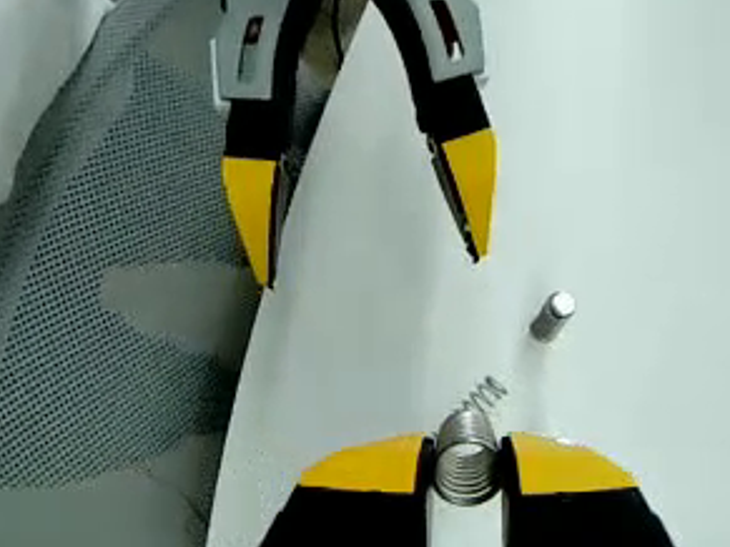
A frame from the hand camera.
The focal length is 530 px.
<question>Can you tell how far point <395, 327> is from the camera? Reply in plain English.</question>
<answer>About 320 mm from the camera.</answer>
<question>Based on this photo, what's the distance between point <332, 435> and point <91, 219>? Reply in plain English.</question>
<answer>Just about 185 mm.</answer>
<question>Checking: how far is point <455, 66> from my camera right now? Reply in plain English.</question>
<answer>184 mm, roughly.</answer>
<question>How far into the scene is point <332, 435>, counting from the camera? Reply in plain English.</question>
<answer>Depth: 305 mm.</answer>
